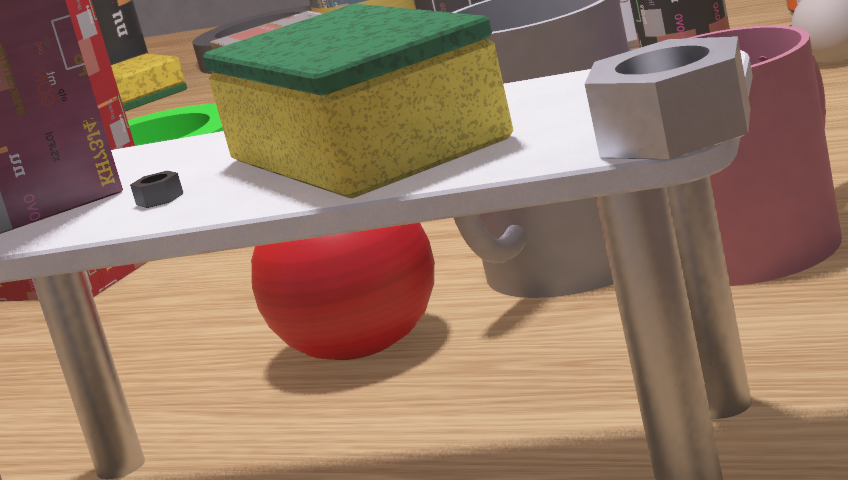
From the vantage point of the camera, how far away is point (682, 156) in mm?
406

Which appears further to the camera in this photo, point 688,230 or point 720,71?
point 688,230

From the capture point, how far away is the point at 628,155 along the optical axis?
1.350 ft

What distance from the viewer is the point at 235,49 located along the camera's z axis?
489mm

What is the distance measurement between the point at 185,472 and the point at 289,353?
0.101 m

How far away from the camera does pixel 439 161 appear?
0.446 metres

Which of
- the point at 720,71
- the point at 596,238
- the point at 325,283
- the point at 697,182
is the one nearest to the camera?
the point at 720,71

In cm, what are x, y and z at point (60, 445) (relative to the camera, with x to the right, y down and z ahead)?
(-14.4, 8.1, 63.6)

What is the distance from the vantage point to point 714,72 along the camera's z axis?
0.401 m

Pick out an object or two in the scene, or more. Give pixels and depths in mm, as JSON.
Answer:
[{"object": "sponge", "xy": [361, 95], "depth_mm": 431}]

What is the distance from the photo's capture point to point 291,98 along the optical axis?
444 millimetres

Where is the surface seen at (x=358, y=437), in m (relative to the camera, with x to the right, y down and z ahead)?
(-0.024, 0.071, 0.578)

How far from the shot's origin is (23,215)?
0.491m

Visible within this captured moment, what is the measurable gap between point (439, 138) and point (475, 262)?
0.936 feet

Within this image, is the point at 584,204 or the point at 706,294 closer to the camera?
the point at 706,294

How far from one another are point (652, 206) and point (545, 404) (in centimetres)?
16.7

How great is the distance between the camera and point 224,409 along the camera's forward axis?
632 millimetres
